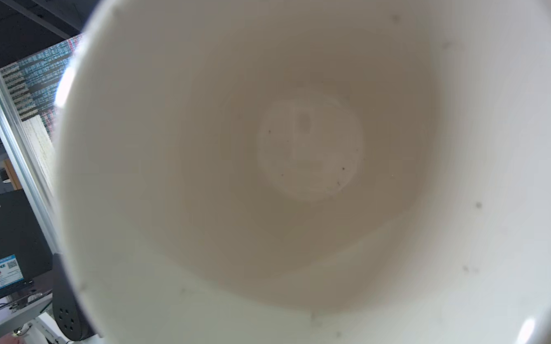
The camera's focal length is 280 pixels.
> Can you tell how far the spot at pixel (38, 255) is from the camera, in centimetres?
roughly 84.2 centimetres
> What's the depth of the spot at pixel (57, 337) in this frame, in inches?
roughly 46.0 inches
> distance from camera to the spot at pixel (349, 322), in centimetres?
roughly 6.4 centimetres
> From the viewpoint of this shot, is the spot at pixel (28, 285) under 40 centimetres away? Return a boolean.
false
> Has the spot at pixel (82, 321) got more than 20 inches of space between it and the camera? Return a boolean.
false
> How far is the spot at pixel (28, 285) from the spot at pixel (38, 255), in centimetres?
roughly 7.5 centimetres
